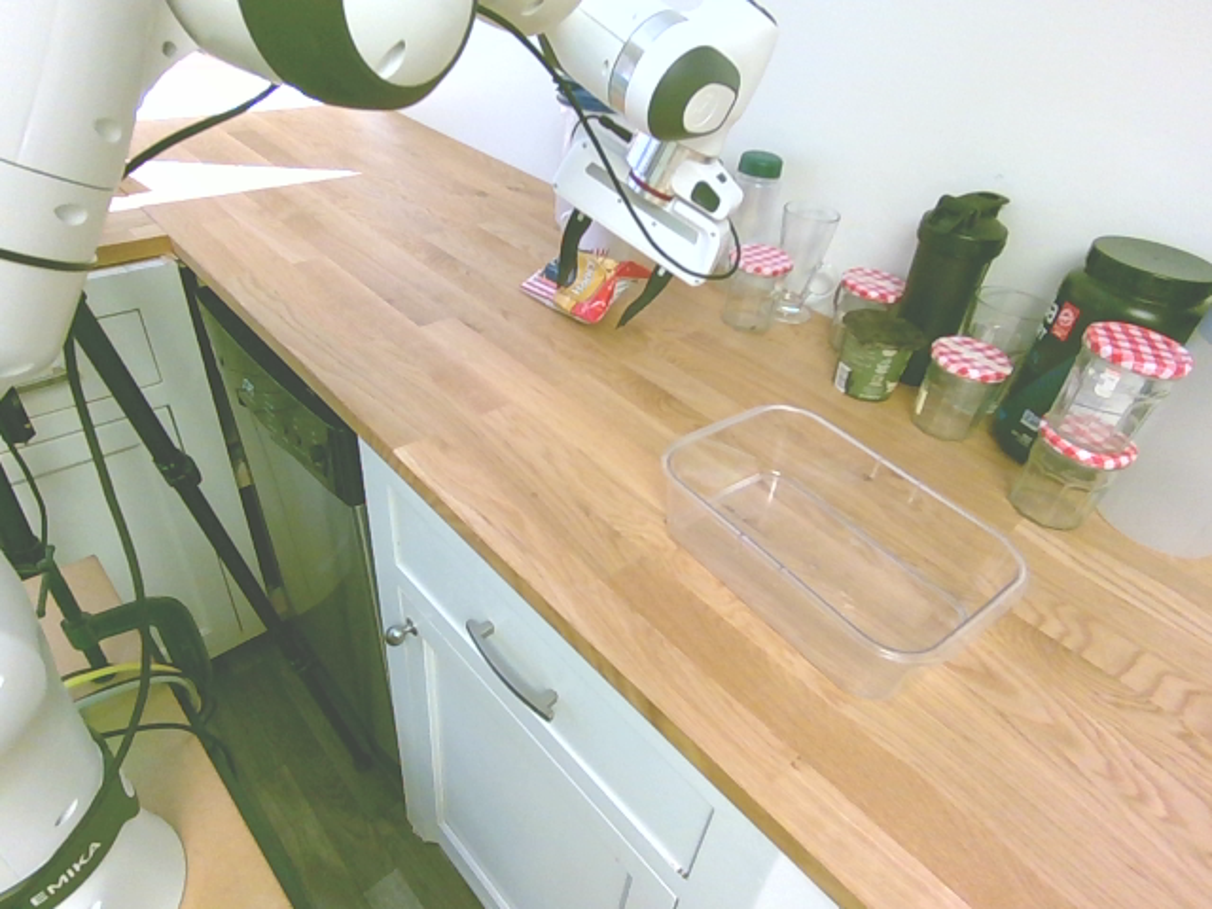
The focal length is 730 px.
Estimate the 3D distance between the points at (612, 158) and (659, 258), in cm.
11.4
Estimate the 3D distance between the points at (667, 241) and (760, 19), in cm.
21.9
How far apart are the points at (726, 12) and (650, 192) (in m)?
0.175
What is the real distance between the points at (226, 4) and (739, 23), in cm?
48.2
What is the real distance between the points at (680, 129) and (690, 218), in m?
0.130
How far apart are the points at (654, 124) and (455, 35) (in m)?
0.354
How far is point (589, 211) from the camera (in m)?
0.801
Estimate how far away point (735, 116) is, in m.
0.707
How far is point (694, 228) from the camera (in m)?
0.767
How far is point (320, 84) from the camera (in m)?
0.296
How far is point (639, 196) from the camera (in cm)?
77.5
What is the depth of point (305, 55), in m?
0.282
